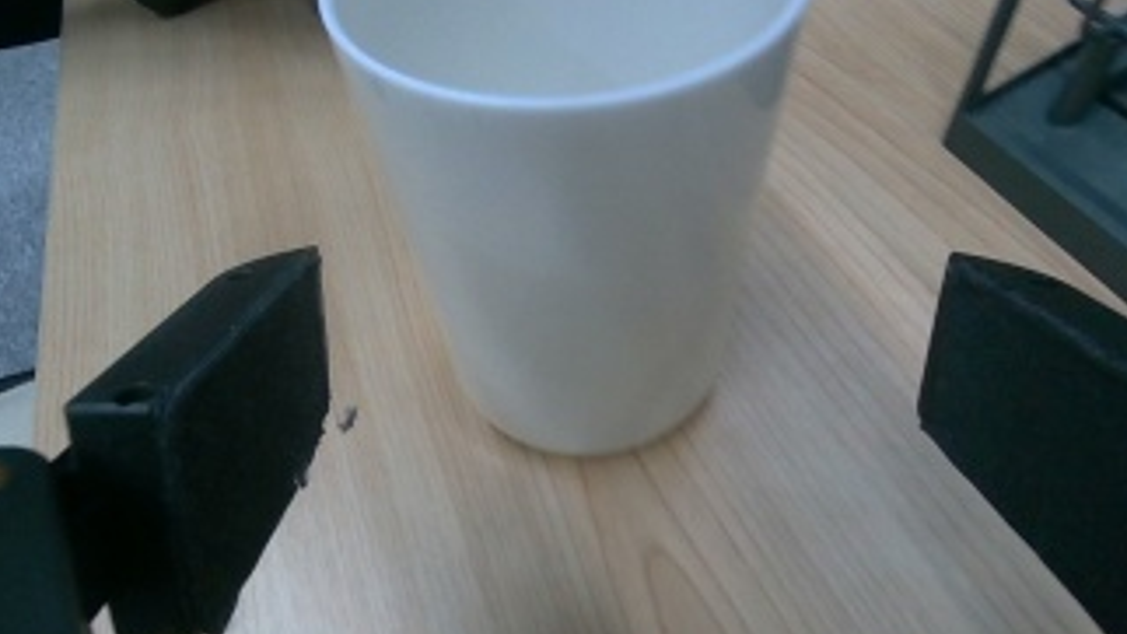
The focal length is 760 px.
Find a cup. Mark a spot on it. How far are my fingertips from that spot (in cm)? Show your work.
Where the fingertips would meet: at (608, 303), depth ≈ 11.2 cm
Cup: at (572, 134), depth ≈ 9.9 cm
Forward = object depth − fingertip depth = 9.9 − 11.2 = -1.3 cm
Right of the fingertips ≈ -0.6 cm
Down from the fingertips ≈ -2.3 cm
Total distance = √(forward² + right² + down²) = √((-1.3)² + (-0.6)² + (-2.3)²) = 2.7 cm
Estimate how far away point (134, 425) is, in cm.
6.1
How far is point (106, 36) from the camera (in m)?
0.30
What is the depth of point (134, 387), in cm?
6.4
